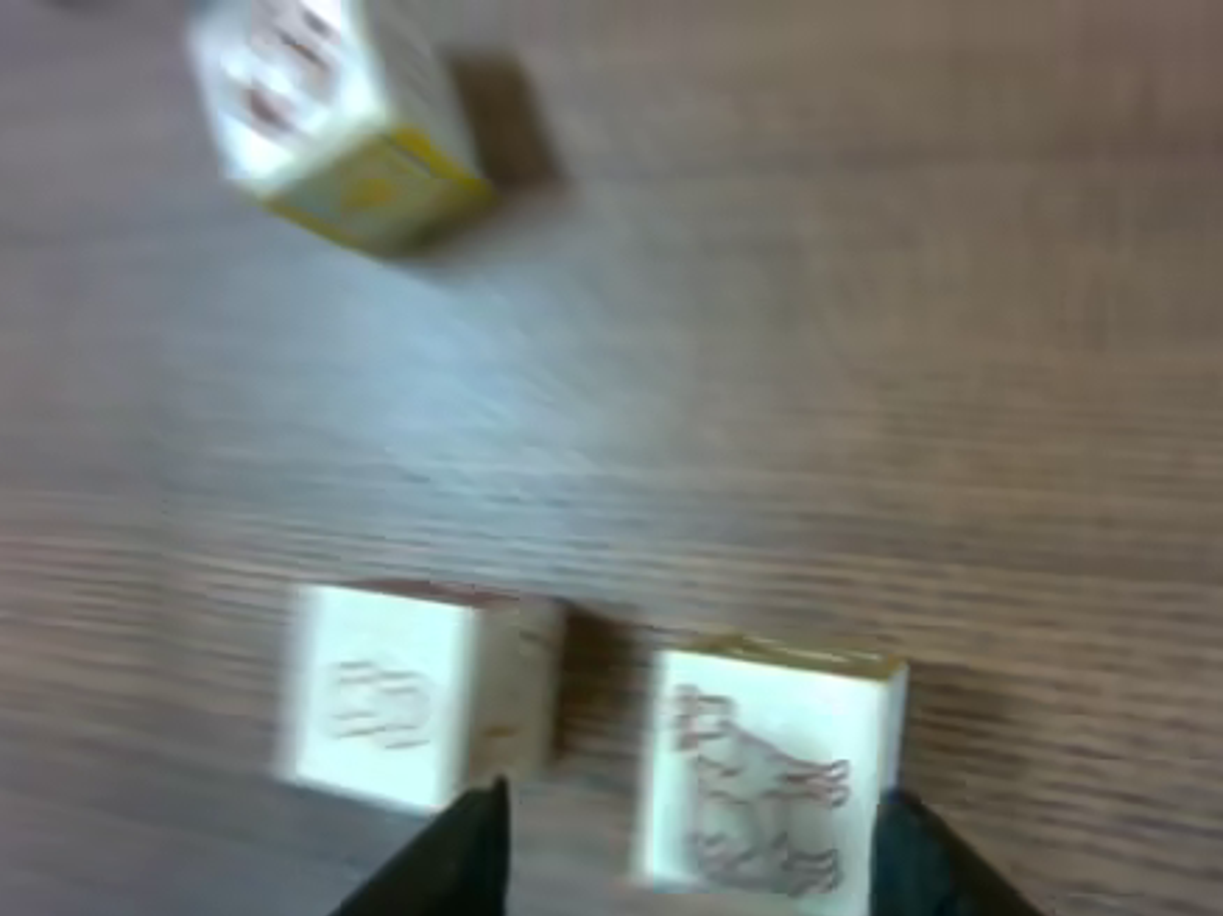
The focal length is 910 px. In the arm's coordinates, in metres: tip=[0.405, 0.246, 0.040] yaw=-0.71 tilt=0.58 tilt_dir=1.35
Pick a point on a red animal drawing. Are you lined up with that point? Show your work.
Red animal drawing: pixel (763, 797)
Spot straight below the gripper: (735, 789)
Error right in the picture ≈ 0.003 m
Error up in the picture ≈ -0.001 m
Picture right, in the arm's axes = (cos(yaw), sin(yaw)) = (cos(-0.71), sin(-0.71)) = (0.758, -0.652)
Picture up, in the arm's axes = (-sin(yaw), cos(yaw)) = (0.652, 0.758)
Move = error right × picture right + error up × picture up = 0.003 × (0.758, -0.652) + (-0.001) × (0.652, 0.758) = (0.002, -0.003) m
New position = tip + move = (0.405, 0.246) + (0.002, -0.003) = (0.407, 0.243) m
Length of the move = √(0.002² + (-0.003)²) = 0.004 m
Lined up (within 0.02 m)? 0.004 < 0.02, so yes
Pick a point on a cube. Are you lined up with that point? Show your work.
Cube: pixel (774, 716)
Spot straight below the gripper: (735, 789)
Error right in the picture ≈ 0.006 m
Error up in the picture ≈ 0.009 m
Picture right, in the arm's axes = (cos(yaw), sin(yaw)) = (cos(-0.71), sin(-0.71)) = (0.758, -0.652)
Picture up, in the arm's axes = (-sin(yaw), cos(yaw)) = (0.652, 0.758)
Move = error right × picture right + error up × picture up = 0.006 × (0.758, -0.652) + 0.009 × (0.652, 0.758) = (0.010, 0.003) m
New position = tip + move = (0.405, 0.246) + (0.010, 0.003) = (0.415, 0.249) m
Length of the move = √(0.010² + 0.003²) = 0.010 m
Lined up (within 0.02 m)? 0.010 < 0.02, so yes
